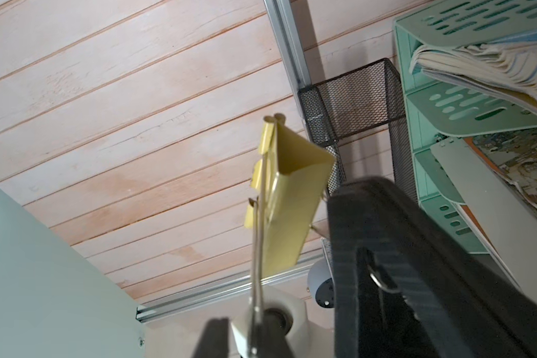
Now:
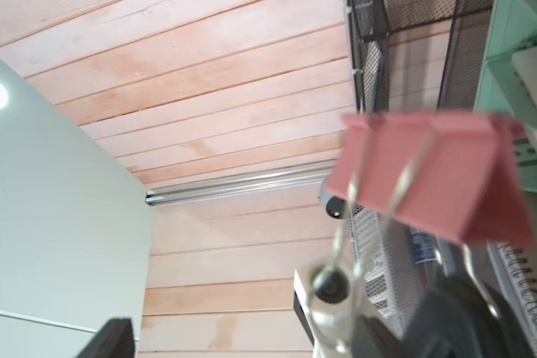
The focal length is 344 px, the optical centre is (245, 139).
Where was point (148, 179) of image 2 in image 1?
[139, 293]
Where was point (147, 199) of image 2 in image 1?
[137, 316]
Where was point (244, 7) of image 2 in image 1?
[221, 126]
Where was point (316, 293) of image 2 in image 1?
moved
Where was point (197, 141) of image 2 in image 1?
[186, 247]
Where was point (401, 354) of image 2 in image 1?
on the gripper
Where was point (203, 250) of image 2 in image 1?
out of view
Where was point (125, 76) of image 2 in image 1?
[118, 194]
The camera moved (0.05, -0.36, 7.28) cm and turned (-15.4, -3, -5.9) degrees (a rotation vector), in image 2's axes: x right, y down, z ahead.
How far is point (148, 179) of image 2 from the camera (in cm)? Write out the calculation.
Same point in image 1: (139, 293)
Lens distortion: small, but non-square pixels can throw off triangulation
Depth by eye: about 91.4 cm
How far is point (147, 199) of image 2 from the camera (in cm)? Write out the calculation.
Same point in image 1: (137, 316)
Lens distortion: small, but non-square pixels can throw off triangulation
Depth by eye: about 95.1 cm
